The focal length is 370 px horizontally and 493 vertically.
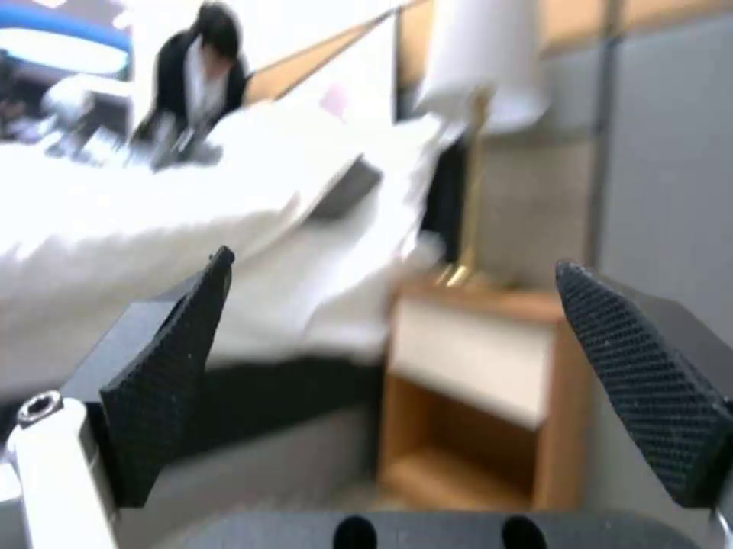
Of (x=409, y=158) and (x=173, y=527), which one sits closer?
(x=173, y=527)

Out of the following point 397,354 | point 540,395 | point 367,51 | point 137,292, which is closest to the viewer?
point 137,292

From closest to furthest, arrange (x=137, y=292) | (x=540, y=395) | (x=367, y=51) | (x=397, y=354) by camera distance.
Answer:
1. (x=137, y=292)
2. (x=540, y=395)
3. (x=397, y=354)
4. (x=367, y=51)

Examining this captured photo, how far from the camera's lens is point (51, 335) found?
18.40 inches

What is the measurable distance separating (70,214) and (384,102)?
1.002 meters

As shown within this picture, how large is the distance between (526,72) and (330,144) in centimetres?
43.7

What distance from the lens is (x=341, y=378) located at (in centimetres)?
91.7

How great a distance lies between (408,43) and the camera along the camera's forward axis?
1281 millimetres

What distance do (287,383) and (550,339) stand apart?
52.6cm

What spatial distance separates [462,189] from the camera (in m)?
1.118

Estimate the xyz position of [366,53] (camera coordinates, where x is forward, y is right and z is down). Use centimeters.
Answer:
(134.4, -1.1, -60.1)

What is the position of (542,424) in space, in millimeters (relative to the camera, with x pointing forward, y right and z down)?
(689, 322, 210)

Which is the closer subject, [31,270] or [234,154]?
[31,270]

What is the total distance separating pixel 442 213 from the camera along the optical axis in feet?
3.801

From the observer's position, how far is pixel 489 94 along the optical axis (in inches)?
36.10

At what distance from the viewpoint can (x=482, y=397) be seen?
76.3 cm

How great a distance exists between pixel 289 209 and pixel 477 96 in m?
0.537

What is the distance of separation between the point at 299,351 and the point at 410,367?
263mm

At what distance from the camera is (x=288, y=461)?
0.795 m

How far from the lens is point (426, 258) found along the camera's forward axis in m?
1.042

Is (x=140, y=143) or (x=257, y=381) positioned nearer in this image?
(x=140, y=143)

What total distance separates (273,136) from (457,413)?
784 mm

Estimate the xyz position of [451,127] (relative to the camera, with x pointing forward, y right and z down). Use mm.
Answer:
(1070, 238, -317)
